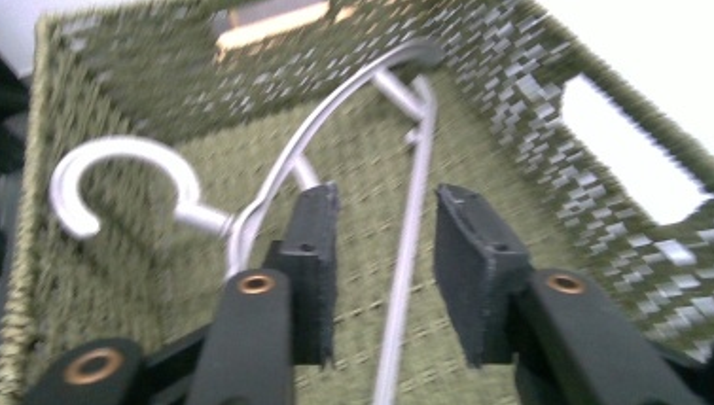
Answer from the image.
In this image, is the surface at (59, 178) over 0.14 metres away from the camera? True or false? true
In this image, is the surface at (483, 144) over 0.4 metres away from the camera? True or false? false
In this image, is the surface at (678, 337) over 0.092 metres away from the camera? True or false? true
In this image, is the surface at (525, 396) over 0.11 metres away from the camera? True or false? false
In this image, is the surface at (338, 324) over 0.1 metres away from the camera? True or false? true
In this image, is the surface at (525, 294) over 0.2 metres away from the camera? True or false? false
